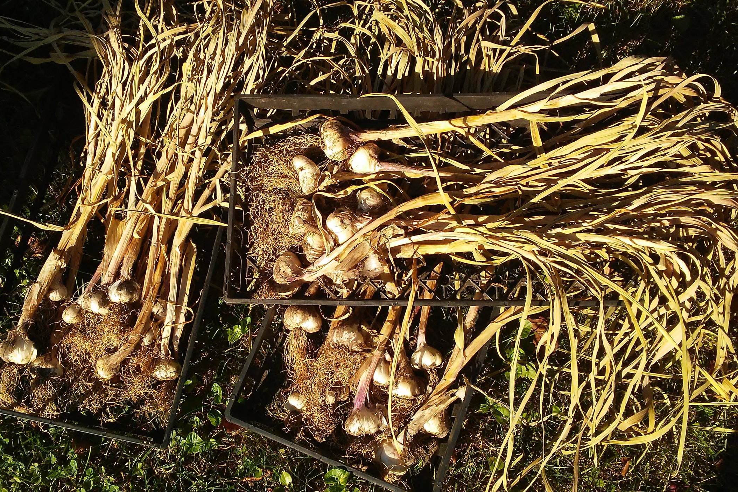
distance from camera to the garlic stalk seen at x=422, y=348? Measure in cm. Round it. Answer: 83 cm.
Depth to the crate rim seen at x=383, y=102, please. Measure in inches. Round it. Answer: 31 in.
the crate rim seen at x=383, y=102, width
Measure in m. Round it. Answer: 0.25 m.
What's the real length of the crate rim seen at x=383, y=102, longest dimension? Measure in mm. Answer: 493 mm.
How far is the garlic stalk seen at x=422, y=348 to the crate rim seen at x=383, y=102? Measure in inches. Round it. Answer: 13 in.
